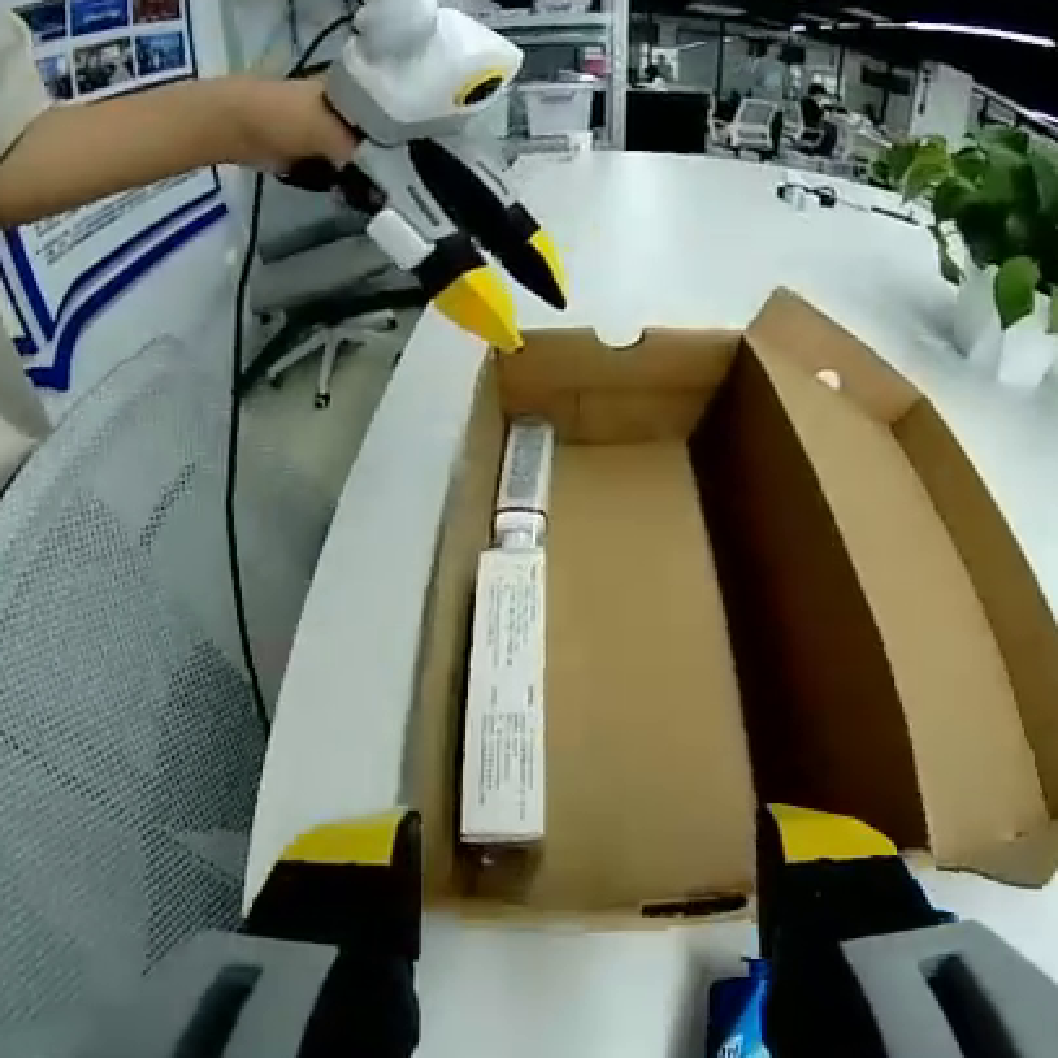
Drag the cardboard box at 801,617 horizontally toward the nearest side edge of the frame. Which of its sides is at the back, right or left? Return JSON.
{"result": "left"}

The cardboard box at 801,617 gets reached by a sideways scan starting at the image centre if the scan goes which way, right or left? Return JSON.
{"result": "right"}

